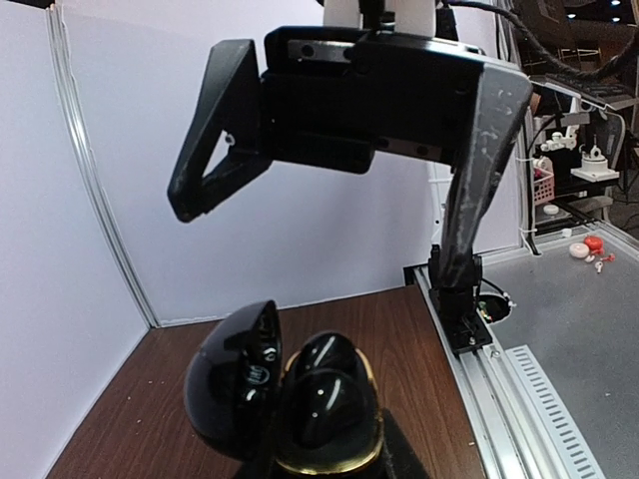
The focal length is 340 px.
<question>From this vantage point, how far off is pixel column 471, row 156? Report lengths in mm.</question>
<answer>90</answer>
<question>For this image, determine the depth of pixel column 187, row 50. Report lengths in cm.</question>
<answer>60.4</answer>
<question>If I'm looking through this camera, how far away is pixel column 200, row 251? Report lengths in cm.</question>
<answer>77.8</answer>
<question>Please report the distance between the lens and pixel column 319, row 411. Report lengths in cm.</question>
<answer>6.6</answer>
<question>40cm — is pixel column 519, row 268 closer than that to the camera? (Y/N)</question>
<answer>N.</answer>
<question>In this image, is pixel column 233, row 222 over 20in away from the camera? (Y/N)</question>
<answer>Y.</answer>
